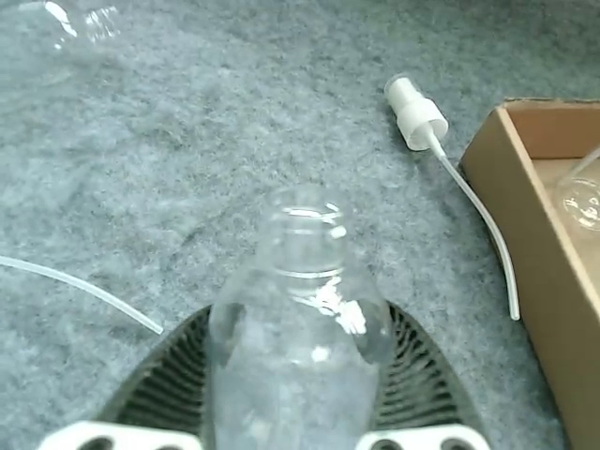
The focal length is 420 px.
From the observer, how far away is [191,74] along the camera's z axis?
0.236m

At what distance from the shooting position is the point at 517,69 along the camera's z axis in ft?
0.937

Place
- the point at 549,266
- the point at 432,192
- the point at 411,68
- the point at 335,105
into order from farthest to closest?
1. the point at 411,68
2. the point at 335,105
3. the point at 432,192
4. the point at 549,266

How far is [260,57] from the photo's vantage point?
0.252 m

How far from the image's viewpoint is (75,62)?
0.746 feet

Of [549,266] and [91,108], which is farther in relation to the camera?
[91,108]

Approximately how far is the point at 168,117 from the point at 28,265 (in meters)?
0.095

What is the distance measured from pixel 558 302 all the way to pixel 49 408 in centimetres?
19.4

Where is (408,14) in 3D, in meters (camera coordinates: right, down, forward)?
(0.068, -0.147, 0.296)

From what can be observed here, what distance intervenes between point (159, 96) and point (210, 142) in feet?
0.134

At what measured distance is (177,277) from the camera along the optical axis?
0.178m

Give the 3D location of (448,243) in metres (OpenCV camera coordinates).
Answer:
(0.067, 0.009, 0.206)

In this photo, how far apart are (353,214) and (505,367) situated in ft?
0.308

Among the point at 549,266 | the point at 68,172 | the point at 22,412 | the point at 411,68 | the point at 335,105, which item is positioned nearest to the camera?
the point at 22,412

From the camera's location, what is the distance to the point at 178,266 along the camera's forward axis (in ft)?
0.593

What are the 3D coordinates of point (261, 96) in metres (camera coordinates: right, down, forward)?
(-0.028, -0.072, 0.236)

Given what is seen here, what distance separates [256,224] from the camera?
0.196 metres

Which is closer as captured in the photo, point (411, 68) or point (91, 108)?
point (91, 108)

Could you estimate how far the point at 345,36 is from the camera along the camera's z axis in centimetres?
27.4

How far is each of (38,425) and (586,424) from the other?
0.198 meters

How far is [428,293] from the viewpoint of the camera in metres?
0.191

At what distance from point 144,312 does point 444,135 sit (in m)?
0.172

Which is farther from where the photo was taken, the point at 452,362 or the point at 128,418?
the point at 452,362
